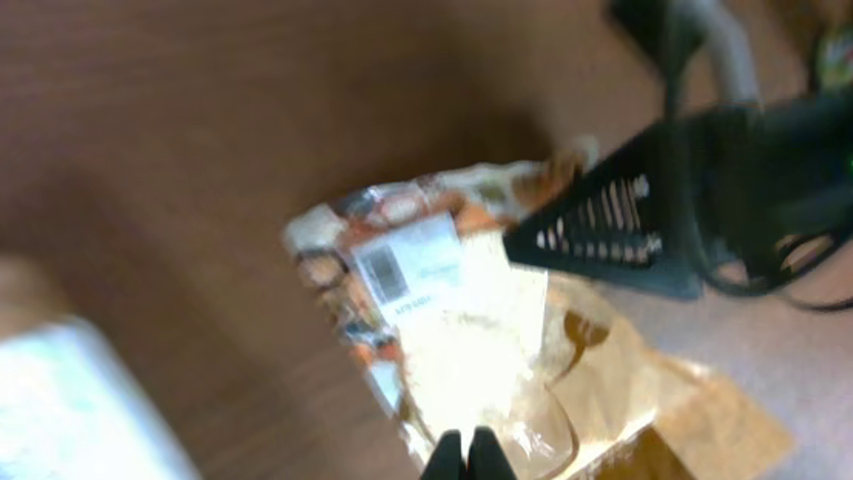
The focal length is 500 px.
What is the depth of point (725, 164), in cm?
17.2
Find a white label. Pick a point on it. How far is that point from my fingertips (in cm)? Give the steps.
Where the fingertips would meet: pixel (466, 456), depth ≈ 9.5 cm
White label: pixel (406, 261), depth ≈ 21.8 cm
Forward = object depth − fingertip depth = 21.8 − 9.5 = 12.3 cm
Right of the fingertips ≈ -2.7 cm
Down from the fingertips ≈ -4.1 cm
Total distance = √(forward² + right² + down²) = √(12.3² + (-2.7)² + (-4.1)²) = 13.2 cm
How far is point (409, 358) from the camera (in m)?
0.23
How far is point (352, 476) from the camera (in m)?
0.23
